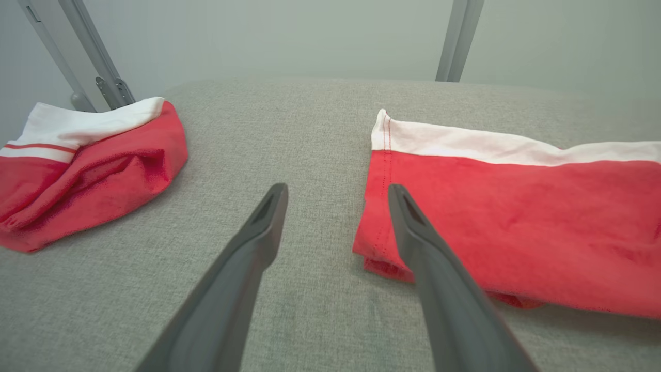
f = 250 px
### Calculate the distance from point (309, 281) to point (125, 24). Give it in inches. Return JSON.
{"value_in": 31.7}

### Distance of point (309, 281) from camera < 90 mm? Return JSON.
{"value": false}

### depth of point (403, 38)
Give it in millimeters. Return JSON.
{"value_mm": 579}

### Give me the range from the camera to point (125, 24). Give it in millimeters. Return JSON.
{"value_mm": 601}

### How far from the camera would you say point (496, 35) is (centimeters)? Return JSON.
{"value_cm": 55.9}

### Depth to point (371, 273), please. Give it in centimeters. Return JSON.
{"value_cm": 15.1}

